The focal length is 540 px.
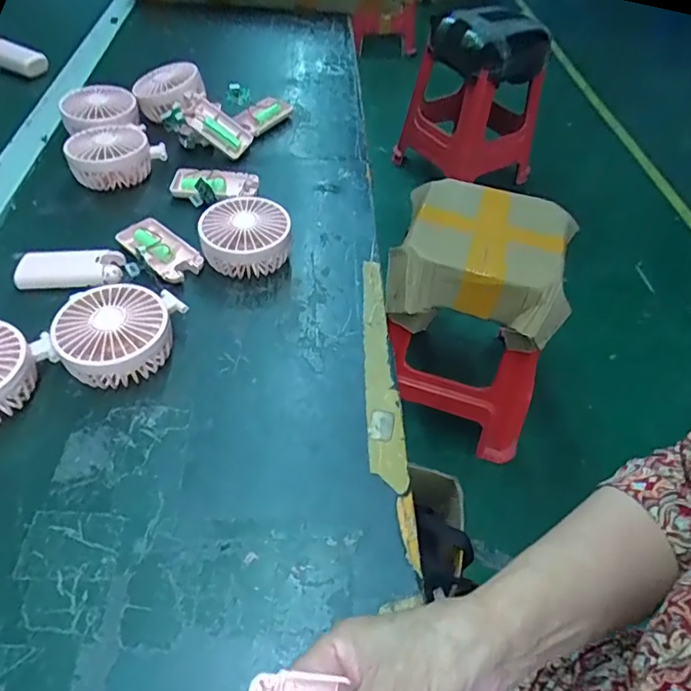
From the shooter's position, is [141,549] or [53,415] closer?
[141,549]

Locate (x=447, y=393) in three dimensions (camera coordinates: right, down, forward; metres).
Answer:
(0.223, 0.106, 1.185)

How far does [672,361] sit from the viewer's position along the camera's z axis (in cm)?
150.6

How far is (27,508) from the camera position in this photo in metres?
0.372

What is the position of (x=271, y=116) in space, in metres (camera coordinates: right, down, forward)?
(-0.101, -0.312, 0.734)

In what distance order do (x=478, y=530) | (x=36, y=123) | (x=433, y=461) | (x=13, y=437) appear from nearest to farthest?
(x=13, y=437), (x=36, y=123), (x=478, y=530), (x=433, y=461)

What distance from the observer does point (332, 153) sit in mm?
708

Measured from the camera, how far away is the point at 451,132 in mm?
2101

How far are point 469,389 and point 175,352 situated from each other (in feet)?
2.700

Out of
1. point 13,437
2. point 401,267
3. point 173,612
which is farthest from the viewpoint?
point 401,267

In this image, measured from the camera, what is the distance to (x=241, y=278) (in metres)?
0.528

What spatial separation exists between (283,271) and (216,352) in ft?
0.402

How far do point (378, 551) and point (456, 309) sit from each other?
27.89 inches

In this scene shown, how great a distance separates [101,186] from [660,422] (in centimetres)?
143.8

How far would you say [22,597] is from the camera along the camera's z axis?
33.1 centimetres

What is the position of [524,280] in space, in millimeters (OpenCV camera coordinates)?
(452, -164, 1364)

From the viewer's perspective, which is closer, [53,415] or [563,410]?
[53,415]

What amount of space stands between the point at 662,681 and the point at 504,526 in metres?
1.025

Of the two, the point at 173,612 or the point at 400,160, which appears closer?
the point at 173,612

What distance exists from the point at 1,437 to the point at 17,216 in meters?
0.288

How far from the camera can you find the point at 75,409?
1.394ft

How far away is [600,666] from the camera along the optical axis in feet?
1.106

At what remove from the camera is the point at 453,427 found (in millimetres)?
1237
